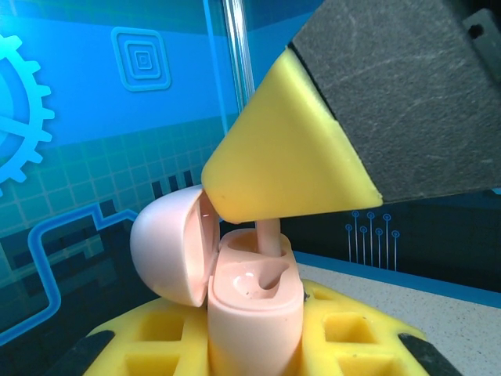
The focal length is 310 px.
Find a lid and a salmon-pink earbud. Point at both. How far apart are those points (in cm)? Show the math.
Lid: at (168, 247), depth ≈ 6.6 cm
Salmon-pink earbud: at (268, 233), depth ≈ 8.2 cm
Offset in the image plane ≈ 2.3 cm
Depth offset = 8.2 - 6.6 = 1.6 cm
Straight-line distance = √(offset in the image plane² + depth offset²) = √(2.3² + 1.6²) = 2.8 cm
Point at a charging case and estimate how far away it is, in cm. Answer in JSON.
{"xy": [254, 312], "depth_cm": 6.2}
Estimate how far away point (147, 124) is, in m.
0.610
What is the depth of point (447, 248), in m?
0.643
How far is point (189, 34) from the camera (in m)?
0.676
